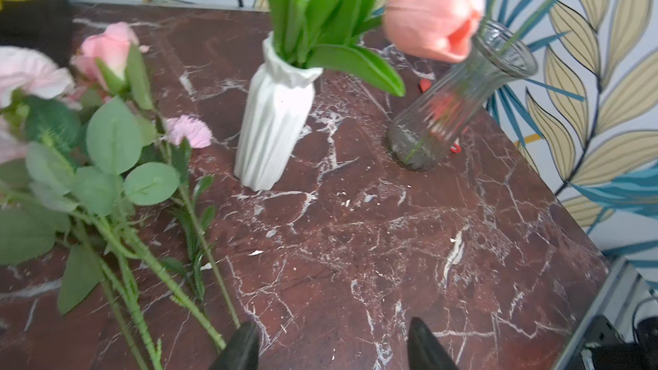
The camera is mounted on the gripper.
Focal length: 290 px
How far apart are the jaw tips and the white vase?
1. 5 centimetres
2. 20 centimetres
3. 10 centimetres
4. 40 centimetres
2. 20 centimetres
